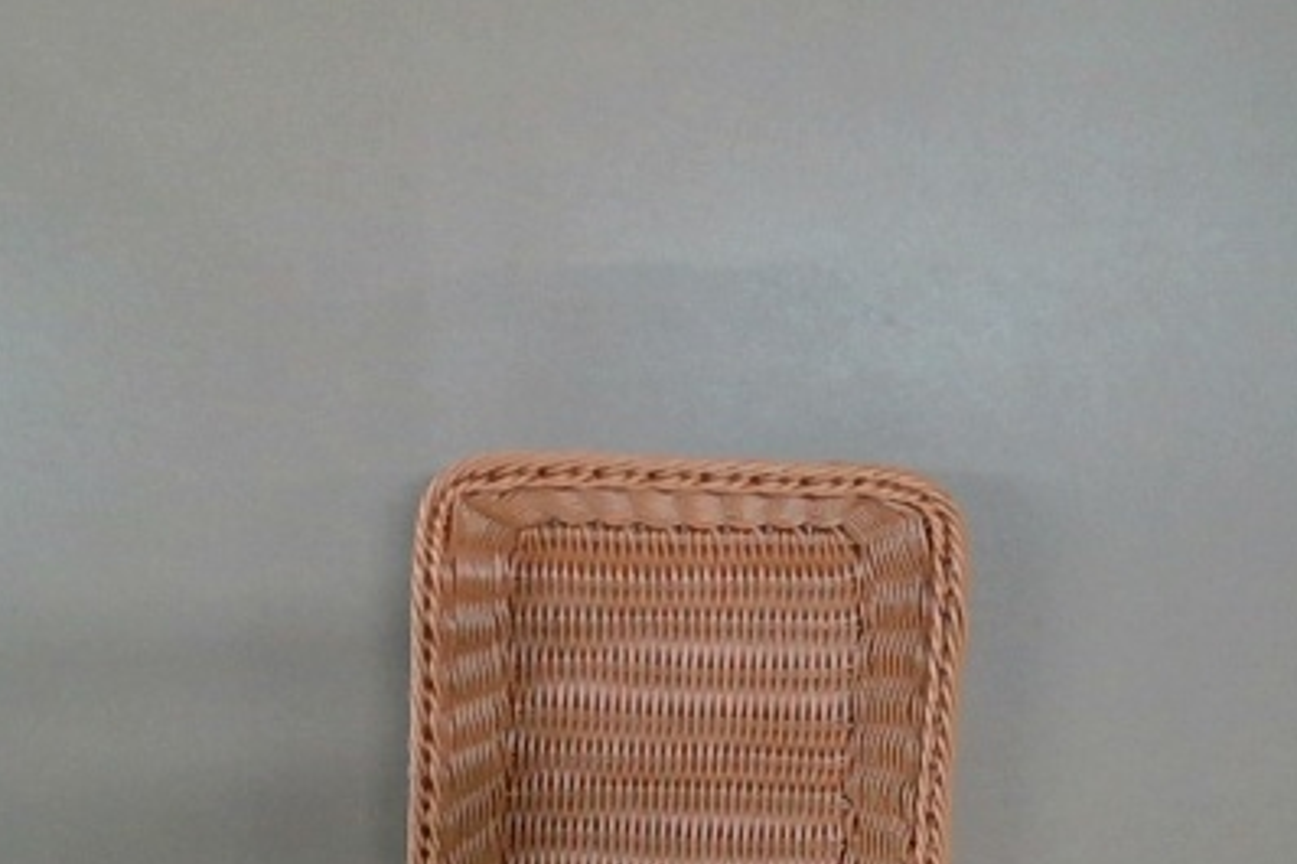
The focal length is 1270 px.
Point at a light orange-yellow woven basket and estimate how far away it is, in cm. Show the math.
Pixel: (685, 663)
Edges: (413, 818), (947, 829)
Span in pixels = √((947 - 413)² + (829 - 818)²) = 534 px
Real span ≈ 24.1 cm
Distance from the camera = focal length × real span / span in pixels = 1270 × 24.1 / 534 = 57.3 cm
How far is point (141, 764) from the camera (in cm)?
62.5
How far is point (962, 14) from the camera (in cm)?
58.7
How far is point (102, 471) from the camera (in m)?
0.608
